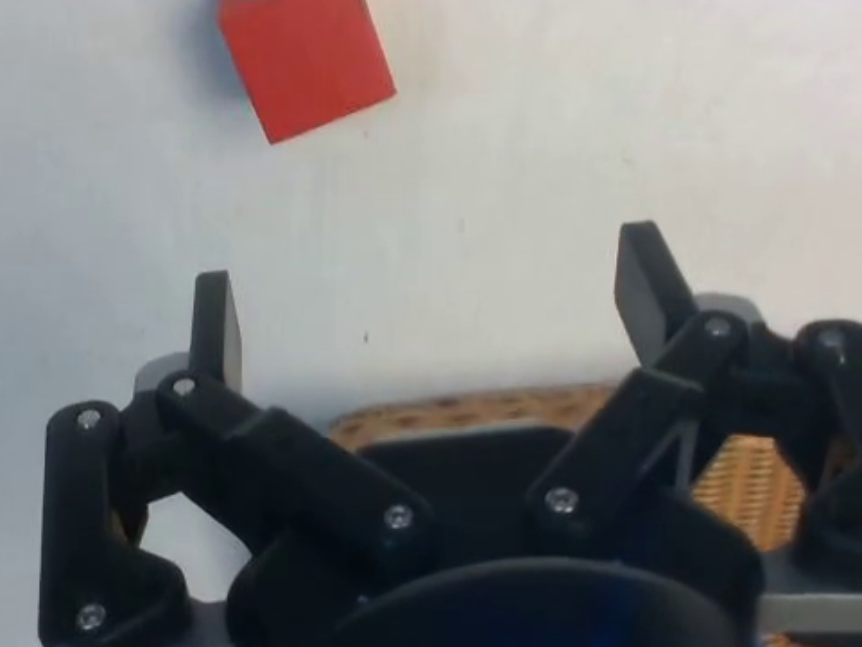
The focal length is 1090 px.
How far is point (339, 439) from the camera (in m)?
0.508
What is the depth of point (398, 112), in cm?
43.6
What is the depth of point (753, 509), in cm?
55.6
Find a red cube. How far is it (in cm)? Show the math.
Location: (307, 51)
Endpoints: (236, 65), (370, 14)
Size in the image = √((370 - 236)² + (65 - 14)²) = 143 px
Real size ≈ 4.8 cm
Depth = focal length · real size / size in the image = 1090 · 4.8 / 143 = 36.6 cm
